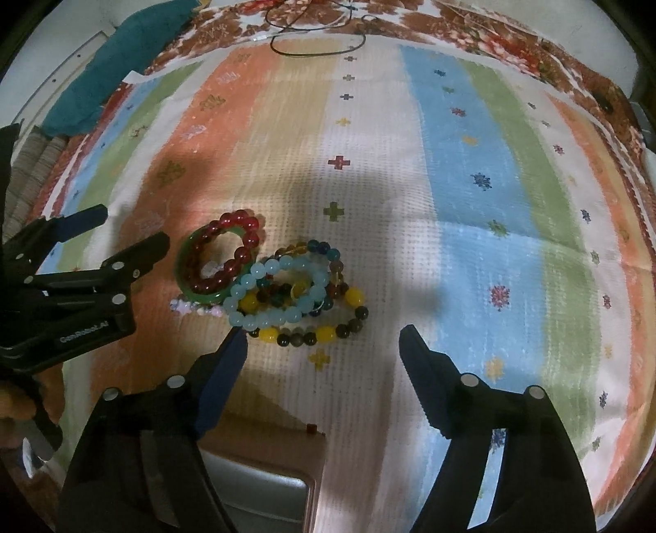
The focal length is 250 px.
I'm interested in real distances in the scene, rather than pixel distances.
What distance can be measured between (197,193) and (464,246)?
249 mm

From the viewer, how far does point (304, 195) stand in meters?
0.206

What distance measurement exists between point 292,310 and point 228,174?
15.3 cm

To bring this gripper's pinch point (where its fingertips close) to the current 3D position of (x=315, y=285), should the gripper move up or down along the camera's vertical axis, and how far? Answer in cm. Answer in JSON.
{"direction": "up", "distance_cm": 2.5}

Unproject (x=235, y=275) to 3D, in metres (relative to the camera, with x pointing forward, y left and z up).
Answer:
(0.179, 0.068, -0.005)

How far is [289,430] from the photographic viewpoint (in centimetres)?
15.0

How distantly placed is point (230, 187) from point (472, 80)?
1.303 feet

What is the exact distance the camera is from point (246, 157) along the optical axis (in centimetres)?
22.8

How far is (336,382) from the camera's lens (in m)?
0.160

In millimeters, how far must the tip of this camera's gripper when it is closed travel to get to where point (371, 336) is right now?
49

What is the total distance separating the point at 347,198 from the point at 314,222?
0.034 m

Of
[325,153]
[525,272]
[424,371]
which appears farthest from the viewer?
[325,153]

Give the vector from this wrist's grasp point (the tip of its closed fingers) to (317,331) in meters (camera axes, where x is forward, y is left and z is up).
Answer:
(0.040, 0.008, -0.006)

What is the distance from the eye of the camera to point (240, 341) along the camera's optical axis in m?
0.103

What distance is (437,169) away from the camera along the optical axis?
0.682ft

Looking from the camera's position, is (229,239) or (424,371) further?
(229,239)

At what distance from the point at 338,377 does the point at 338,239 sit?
10.1 centimetres

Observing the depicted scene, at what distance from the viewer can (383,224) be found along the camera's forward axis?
19.1 centimetres

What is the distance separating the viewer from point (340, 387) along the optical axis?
159 millimetres

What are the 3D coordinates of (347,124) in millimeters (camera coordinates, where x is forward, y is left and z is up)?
(233, -21, 150)

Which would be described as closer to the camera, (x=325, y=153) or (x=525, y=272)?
(x=525, y=272)

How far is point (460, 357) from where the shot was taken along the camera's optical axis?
156 millimetres

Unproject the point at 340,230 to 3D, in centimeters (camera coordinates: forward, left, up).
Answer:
(19.4, -1.0, 3.0)

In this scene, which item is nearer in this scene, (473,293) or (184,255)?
(473,293)

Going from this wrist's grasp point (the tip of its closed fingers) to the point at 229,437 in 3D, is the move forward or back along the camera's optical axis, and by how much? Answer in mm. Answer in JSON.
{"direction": "back", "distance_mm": 19}

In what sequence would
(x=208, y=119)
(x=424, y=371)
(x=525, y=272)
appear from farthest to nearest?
1. (x=208, y=119)
2. (x=525, y=272)
3. (x=424, y=371)

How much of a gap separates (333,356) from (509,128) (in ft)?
1.139
